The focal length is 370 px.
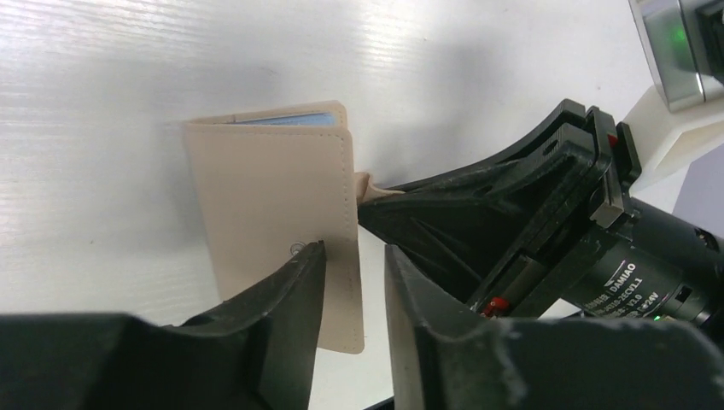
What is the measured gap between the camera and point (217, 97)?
0.166 metres

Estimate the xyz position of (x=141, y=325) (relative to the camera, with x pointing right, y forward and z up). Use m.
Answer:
(-0.021, 0.034, -0.011)

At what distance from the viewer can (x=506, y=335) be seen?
0.033m

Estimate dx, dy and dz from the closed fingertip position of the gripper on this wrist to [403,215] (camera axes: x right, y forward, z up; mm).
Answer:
(24, 44, 13)

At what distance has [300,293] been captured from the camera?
0.304 feet

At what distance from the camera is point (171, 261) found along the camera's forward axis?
6.85 inches

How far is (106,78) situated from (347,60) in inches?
4.28

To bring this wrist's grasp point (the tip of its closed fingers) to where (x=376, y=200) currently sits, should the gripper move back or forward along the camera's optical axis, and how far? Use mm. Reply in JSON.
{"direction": "forward", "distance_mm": 55}

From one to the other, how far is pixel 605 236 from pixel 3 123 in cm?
21.8

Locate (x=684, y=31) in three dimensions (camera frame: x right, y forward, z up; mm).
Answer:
(95, 109, 53)

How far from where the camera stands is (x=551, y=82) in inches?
11.70

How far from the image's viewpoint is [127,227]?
0.161 meters

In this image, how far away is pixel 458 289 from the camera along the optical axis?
18.9 cm

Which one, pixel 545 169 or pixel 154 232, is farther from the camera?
pixel 154 232

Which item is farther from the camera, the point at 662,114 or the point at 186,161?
the point at 186,161

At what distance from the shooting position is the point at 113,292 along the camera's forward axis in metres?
0.165

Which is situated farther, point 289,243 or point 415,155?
point 415,155

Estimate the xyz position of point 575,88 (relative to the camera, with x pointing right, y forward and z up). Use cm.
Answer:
(18.1, 31.9, 10.5)

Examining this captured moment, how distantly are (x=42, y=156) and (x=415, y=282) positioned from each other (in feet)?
0.480

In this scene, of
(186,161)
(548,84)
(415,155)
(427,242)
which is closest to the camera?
(186,161)

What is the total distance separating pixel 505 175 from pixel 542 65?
0.170m

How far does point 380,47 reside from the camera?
0.664 ft

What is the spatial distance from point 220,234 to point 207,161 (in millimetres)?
34

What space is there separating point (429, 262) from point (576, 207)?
0.259ft

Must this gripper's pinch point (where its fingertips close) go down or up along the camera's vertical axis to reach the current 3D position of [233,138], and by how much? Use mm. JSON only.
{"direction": "up", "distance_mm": 44}

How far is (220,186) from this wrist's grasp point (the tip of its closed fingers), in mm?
62

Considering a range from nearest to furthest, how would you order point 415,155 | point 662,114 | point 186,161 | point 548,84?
point 662,114, point 186,161, point 415,155, point 548,84
